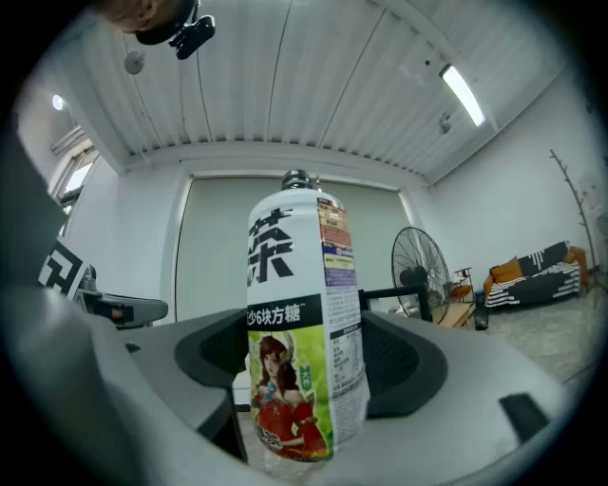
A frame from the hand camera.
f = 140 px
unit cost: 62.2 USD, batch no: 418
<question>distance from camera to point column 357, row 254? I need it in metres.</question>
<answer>1.85 m</answer>
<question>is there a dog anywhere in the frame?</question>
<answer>No, there's no dog in view.</answer>
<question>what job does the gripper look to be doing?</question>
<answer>It looks to be grasping or handling a drink bottle.</answer>
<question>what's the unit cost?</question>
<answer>The unit cost is 62.2 USD.</answer>
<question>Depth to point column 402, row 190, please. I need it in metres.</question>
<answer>2.53 m</answer>
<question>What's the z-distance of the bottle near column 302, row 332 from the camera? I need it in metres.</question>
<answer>0.06 m</answer>
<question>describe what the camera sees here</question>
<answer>A fisheye view of a white-walled room with a labeled drink bottle close up between dark gripper pads, a black fan behind it, and a seat with a black-and-white cover off to the right.</answer>
